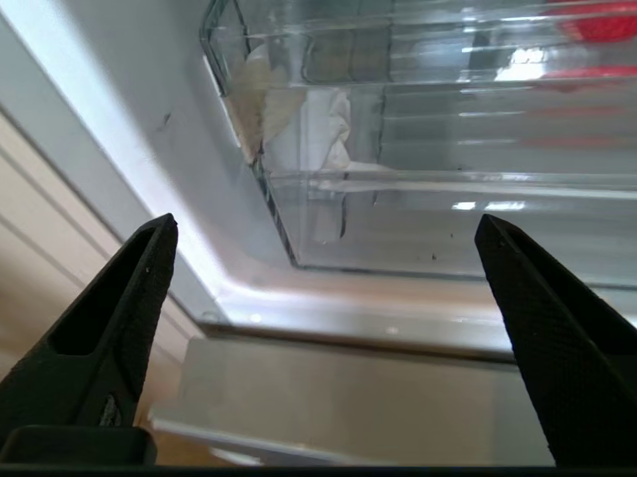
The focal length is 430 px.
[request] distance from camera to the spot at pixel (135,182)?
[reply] About 6.4 inches.
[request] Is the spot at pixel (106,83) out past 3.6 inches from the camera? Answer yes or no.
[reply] Yes
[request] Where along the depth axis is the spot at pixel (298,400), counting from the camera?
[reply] About 9.7 inches.
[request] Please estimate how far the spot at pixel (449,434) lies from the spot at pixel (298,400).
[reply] The distance is about 3.3 inches.
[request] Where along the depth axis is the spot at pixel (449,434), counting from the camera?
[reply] Estimated at 9.0 inches.
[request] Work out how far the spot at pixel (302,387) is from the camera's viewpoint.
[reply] The camera is 9.9 inches from the spot at pixel (302,387).
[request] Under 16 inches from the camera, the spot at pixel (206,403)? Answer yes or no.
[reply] Yes
